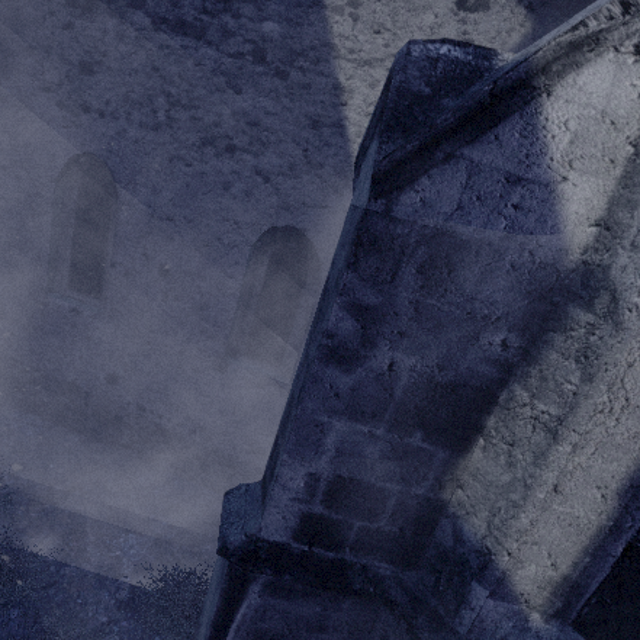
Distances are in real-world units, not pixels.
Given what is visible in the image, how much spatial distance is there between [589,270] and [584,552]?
1503 mm

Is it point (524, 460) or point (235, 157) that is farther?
point (235, 157)

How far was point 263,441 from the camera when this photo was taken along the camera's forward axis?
6.54 m

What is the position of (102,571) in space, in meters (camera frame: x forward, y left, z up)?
(4.91, 2.55, -2.93)

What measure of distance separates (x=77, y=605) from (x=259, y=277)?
14.4ft

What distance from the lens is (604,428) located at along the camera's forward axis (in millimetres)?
2355

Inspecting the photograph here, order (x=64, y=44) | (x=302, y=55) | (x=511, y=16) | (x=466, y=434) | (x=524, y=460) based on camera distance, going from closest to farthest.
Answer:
1. (x=524, y=460)
2. (x=466, y=434)
3. (x=511, y=16)
4. (x=302, y=55)
5. (x=64, y=44)

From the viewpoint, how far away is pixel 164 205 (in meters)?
6.07

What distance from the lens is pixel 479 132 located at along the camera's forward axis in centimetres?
235

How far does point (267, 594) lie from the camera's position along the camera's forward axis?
301 cm

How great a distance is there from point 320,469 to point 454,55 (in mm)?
2330

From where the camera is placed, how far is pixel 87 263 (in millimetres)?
6662

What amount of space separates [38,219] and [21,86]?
5.42 feet

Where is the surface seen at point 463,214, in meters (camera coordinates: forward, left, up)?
(2.45, -0.69, 0.50)

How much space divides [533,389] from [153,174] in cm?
524

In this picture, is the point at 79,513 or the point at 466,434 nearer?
the point at 466,434

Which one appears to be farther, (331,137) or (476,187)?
(331,137)

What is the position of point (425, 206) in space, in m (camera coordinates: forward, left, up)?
(2.43, -0.51, 0.54)

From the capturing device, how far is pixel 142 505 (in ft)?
20.0

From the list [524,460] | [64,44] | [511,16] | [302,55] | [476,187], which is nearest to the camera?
[476,187]

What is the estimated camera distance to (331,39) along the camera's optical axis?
5.38 metres

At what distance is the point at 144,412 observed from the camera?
22.3 ft

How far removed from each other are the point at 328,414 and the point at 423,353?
649mm
